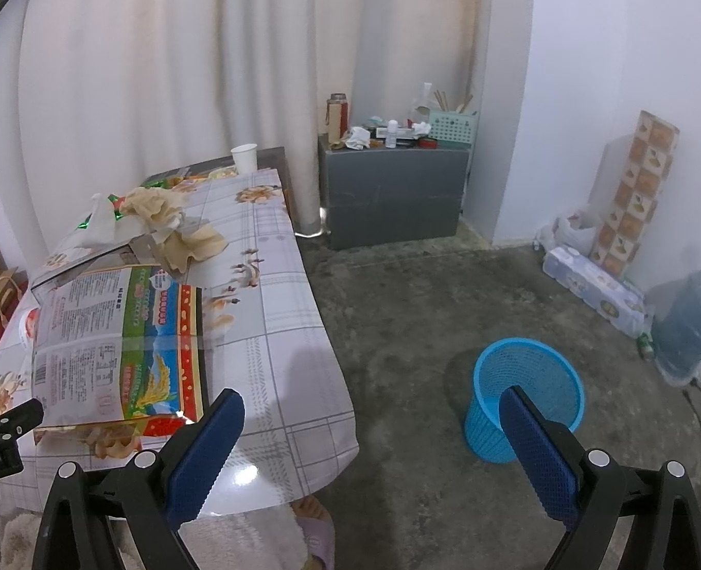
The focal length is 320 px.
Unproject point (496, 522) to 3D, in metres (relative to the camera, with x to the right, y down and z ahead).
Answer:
(0.285, 0.473, 0.447)

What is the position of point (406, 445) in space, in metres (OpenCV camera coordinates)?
(0.117, 0.345, 0.611)

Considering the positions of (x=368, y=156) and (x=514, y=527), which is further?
(x=368, y=156)

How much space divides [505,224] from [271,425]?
1.25 meters

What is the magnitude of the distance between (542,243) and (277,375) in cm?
134.1

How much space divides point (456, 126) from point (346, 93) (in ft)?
1.52

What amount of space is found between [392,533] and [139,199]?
2.312 ft

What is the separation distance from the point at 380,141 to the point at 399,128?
0.09 meters

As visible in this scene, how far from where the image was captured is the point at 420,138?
3.490 feet

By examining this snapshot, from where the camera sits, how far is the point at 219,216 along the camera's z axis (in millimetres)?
498

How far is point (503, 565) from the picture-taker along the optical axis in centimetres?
37.0

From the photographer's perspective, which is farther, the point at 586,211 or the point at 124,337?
the point at 586,211

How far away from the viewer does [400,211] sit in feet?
3.88

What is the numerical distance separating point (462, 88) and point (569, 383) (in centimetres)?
125.1

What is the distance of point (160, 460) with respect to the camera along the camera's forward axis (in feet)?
0.21

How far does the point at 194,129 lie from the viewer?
0.96m

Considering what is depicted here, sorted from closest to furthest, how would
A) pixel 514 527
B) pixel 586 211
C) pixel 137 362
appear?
1. pixel 137 362
2. pixel 514 527
3. pixel 586 211

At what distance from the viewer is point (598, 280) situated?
924mm

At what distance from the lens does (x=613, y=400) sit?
2.060 ft

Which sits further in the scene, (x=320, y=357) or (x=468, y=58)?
(x=468, y=58)

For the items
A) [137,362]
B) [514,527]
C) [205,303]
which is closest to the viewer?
[137,362]

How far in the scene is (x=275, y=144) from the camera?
3.604 ft

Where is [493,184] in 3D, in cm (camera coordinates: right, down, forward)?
(56.2, -41.3, 112.3)
